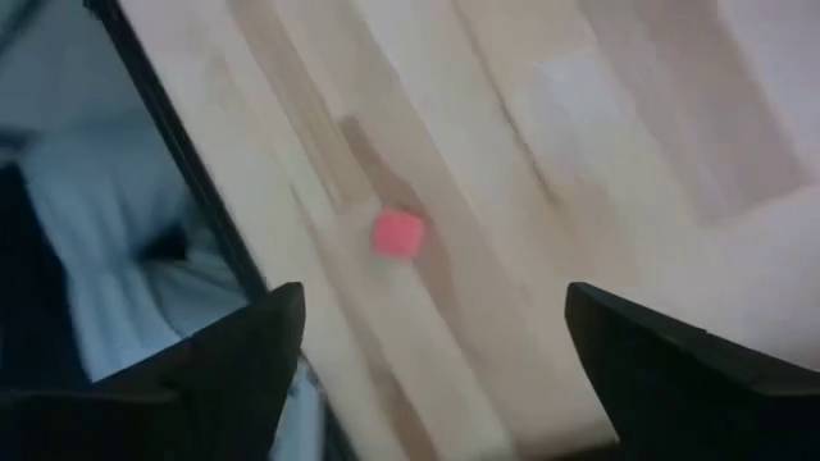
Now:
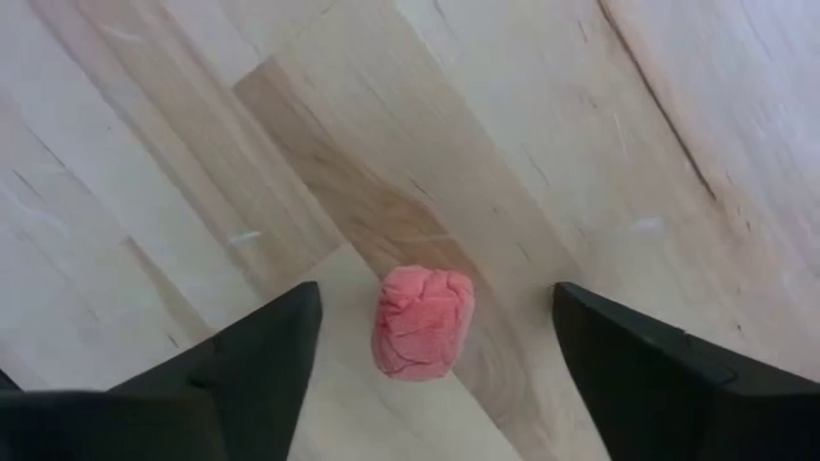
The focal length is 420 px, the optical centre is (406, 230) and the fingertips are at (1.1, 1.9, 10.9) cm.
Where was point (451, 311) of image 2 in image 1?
[411, 233]
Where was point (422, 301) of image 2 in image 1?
[399, 227]
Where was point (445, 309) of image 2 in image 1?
[408, 231]
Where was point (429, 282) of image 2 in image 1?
[401, 215]
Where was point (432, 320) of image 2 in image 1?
[403, 235]
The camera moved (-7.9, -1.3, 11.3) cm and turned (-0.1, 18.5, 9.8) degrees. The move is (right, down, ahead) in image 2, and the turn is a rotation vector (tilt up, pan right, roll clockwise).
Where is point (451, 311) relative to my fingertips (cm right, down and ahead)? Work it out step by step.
Match in image 1: (411, 233)
Lens distortion: small
With the camera's turn undone = (411, 233) rotated by (0.1, -18.5, -9.8) degrees = (272, 244)
Shift in x = 272 - 451 = -179 px
Pixels from centre = 272 - 406 = -134 px
Depth = (focal length · move right - pixels from centre · move ahead) / shift = (420 · (-7.9) - (-134) · 11.3) / (-179) = (-3318 - (-1514.2)) / (-179) = -1803.8 / (-179) = 10.1 cm
Right of the camera = (x - centre x) · depth / focal length = (451 - 406) · 10.1 / 420 = 1.1 cm
Down from the camera = (y - centre y) · depth / focal length = (311 - 230) · 10.1 / 420 = 1.9 cm
Offset = (right, down, depth) - fingertips = (1.1, 1.9, 10.1) - (1.1, 1.9, 10.9) = (0.0, 0.0, -0.8) cm
Is that point where the fingertips would close? yes
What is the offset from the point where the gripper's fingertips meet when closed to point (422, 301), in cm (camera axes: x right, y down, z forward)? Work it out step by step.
Match in image 1: (399, 227)
Lens distortion: small
With the camera's turn undone = (399, 227) rotated by (0.1, -18.5, -9.8) degrees = (258, 240)
Shift in x = 258 - 422 = -164 px
Pixels from centre = 258 - 406 = -148 px
Depth = (focal length · move right - pixels from centre · move ahead) / shift = (420 · (-7.9) - (-148) · 11.3) / (-164) = (-3318 - (-1672.4)) / (-164) = -1645.6 / (-164) = 10.0 cm
Right of the camera = (x - centre x) · depth / focal length = (422 - 406) · 10.0 / 420 = 0.4 cm
Down from the camera = (y - centre y) · depth / focal length = (301 - 230) · 10.0 / 420 = 1.7 cm
Offset = (right, down, depth) - fingertips = (0.4, 1.7, 10.0) - (1.1, 1.9, 10.9) = (-0.7, -0.2, -0.9) cm
Is that point where the fingertips would close? yes
